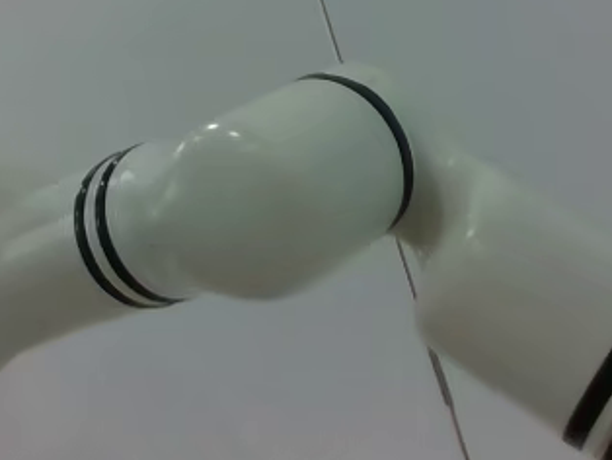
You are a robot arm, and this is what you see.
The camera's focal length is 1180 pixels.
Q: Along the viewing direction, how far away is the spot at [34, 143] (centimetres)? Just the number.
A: 87.9
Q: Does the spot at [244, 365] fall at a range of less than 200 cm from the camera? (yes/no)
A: yes
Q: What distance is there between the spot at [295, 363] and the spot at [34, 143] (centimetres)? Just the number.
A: 25.5
